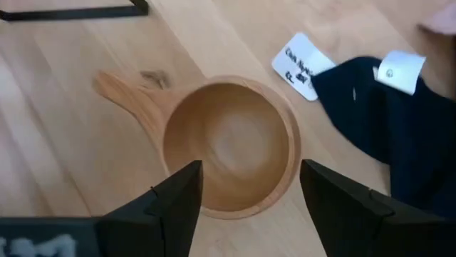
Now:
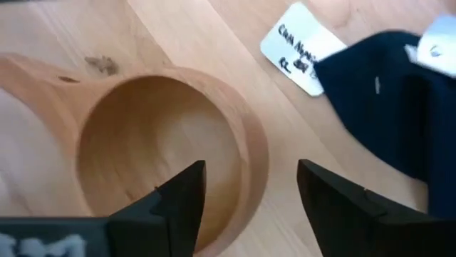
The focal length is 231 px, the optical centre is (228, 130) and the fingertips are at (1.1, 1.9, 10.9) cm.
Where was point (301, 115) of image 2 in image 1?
[301, 115]
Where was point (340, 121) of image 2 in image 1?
[329, 119]
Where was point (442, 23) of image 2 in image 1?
[393, 55]
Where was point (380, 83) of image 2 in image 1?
[356, 93]
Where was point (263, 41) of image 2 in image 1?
[273, 59]
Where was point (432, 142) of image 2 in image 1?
[391, 135]
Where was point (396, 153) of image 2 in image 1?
[368, 143]
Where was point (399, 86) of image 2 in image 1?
[368, 95]
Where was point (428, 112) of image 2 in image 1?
[387, 114]
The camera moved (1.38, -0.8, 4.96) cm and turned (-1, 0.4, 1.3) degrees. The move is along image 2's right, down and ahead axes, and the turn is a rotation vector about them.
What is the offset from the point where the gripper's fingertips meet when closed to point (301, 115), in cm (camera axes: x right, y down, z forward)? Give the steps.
Match in image 1: (301, 115)
Lens distortion: small
With the camera's turn undone = (301, 115) rotated by (1, -0.4, -1.3) degrees = (299, 109)
Disparity in y = 109 - 115 = -6 px, too small to triangulate
Depth by eye ≈ 14.5 cm
Right of the camera = (x - centre x) * depth / focal length = (301 - 228) * 14.5 / 231 = 4.6 cm
Down from the camera = (y - centre y) * depth / focal length = (115 - 130) * 14.5 / 231 = -0.9 cm
From the fingertips = (right, down, depth) - fingertips = (4.6, -0.9, 14.5) - (1.1, 1.9, 10.9) = (3.5, -2.8, 3.6) cm
Would closing now pinch that exact spot? no
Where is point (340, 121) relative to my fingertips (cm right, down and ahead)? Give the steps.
Match in image 1: (329, 119)
Lens distortion: small
With the camera's turn undone = (329, 119) rotated by (1, -0.4, -1.3) degrees = (327, 113)
Disparity in x = 327 - 340 = -13 px
Pixels from centre = 327 - 228 = 99 px
Depth = (focal length * move right - pixels from centre * move ahead) / disparity = (231 * 1.38 - 99 * 4.96) / (-13) = (318.78 - 491.04) / (-13) = -172.26 / (-13) = 13.3 cm
Right of the camera = (x - centre x) * depth / focal length = (340 - 228) * 13.3 / 231 = 6.4 cm
Down from the camera = (y - centre y) * depth / focal length = (121 - 130) * 13.3 / 231 = -0.5 cm
From the fingertips = (right, down, depth) - fingertips = (6.4, -0.5, 13.3) - (1.1, 1.9, 10.9) = (5.3, -2.4, 2.4) cm
Would closing now pinch that exact spot? no
